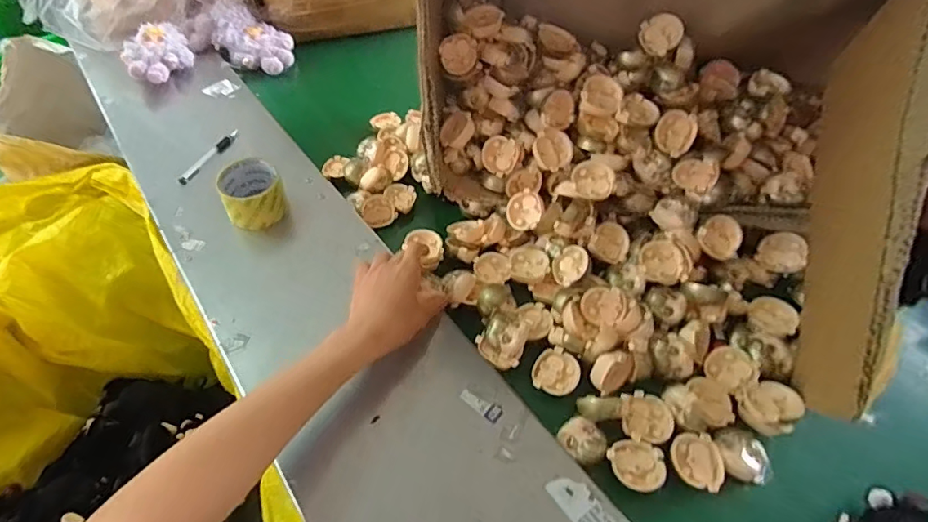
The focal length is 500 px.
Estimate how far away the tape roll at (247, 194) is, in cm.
69.5
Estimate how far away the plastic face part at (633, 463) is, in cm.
48.7
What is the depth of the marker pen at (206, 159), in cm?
78.5
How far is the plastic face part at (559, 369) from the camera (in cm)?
55.1
